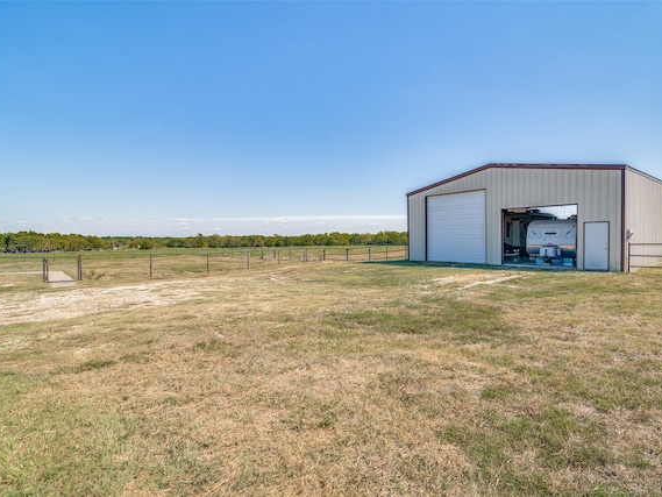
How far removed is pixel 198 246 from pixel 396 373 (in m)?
70.2

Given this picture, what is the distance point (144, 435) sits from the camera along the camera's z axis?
3146 millimetres

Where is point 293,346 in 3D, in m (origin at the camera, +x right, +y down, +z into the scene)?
(-0.57, 1.53, 5.53)

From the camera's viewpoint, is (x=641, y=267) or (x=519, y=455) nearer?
(x=519, y=455)

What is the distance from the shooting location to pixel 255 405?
3647 millimetres

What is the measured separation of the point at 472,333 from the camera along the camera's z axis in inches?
235

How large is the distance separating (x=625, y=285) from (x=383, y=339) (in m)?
9.44

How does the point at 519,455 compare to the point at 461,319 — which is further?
the point at 461,319

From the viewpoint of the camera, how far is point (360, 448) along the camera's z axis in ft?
9.35

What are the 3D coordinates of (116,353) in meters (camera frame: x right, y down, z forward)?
(-3.21, 1.58, 5.45)

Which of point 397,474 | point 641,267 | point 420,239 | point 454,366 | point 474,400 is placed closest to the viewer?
point 397,474

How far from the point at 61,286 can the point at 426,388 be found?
15397 mm

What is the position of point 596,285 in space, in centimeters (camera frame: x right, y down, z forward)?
(819, 116, 1064)

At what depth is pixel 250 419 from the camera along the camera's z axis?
3.37 meters

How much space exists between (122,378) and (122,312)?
4.88 m

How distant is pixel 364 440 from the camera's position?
2955 millimetres

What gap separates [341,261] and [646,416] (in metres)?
23.3

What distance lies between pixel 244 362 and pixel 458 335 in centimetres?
346

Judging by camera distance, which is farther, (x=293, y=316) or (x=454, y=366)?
(x=293, y=316)

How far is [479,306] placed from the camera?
26.6ft

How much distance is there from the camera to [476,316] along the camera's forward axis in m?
7.20

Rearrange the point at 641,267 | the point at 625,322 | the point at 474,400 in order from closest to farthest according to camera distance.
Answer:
the point at 474,400, the point at 625,322, the point at 641,267

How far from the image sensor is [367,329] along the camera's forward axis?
20.9 feet
